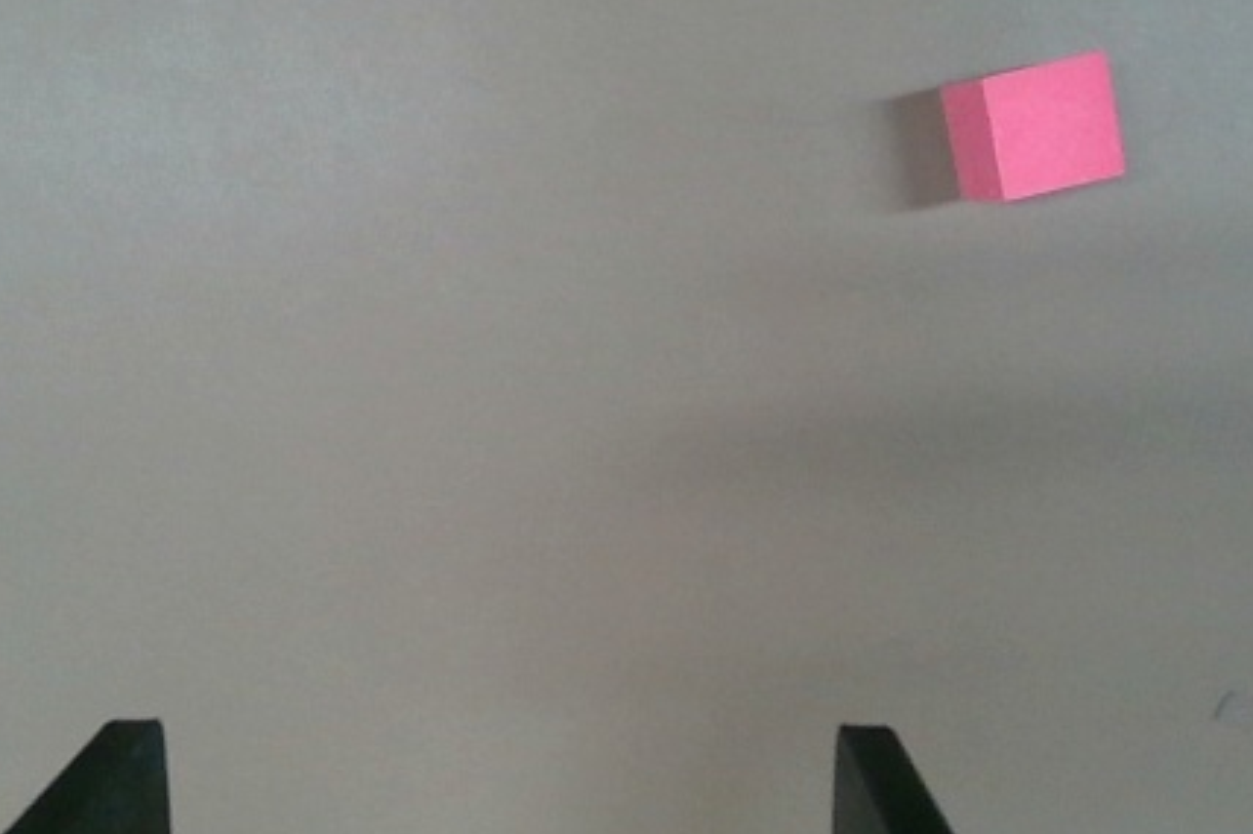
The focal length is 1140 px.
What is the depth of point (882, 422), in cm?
61.3
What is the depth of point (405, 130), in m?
0.585
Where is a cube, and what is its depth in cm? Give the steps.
Location: (1034, 130)
Edges: (954, 148), (1116, 111)
Size in the image = √((1116 − 954)² + (148 − 111)²) = 166 px
Real size ≈ 7.5 cm
Distance = focal length × real size ÷ size in the image = 1140 × 7.5 ÷ 166 = 51.5 cm
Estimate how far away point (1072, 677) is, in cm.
63.9
